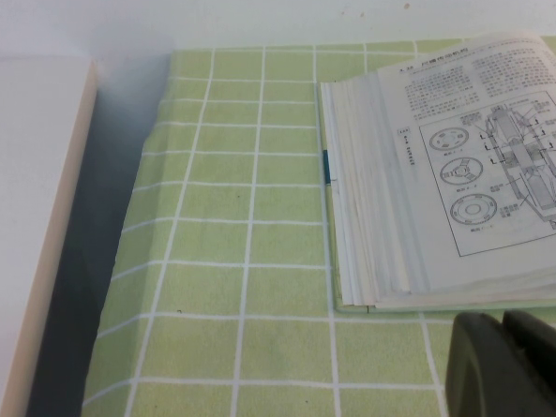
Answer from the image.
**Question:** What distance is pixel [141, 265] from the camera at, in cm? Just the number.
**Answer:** 36.2

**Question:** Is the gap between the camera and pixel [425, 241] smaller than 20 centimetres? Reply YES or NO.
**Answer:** NO

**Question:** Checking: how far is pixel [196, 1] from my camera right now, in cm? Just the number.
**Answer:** 54.5

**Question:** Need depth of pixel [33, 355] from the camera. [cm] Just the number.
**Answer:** 33.3

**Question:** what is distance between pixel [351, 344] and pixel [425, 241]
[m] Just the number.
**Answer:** 0.088

